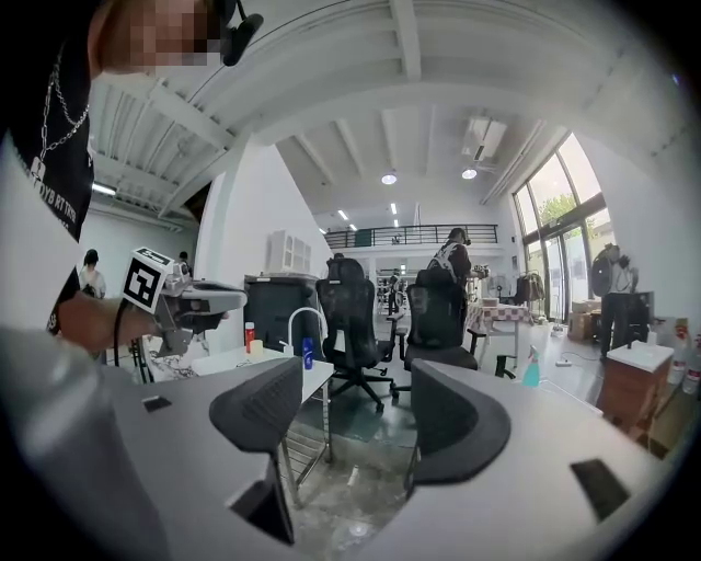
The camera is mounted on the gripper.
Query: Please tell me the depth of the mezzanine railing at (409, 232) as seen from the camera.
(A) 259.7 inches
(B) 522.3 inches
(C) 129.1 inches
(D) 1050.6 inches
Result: A
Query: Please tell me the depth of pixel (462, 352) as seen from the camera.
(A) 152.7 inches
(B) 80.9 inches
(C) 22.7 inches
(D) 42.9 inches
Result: D
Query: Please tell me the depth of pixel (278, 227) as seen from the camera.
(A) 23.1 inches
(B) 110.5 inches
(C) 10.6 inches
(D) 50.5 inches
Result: B
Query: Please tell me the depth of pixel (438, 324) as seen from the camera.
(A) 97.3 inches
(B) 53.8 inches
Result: B
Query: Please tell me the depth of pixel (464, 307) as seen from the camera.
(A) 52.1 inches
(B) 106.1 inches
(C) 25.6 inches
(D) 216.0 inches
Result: A
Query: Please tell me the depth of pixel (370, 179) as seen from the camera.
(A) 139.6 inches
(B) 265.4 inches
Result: B
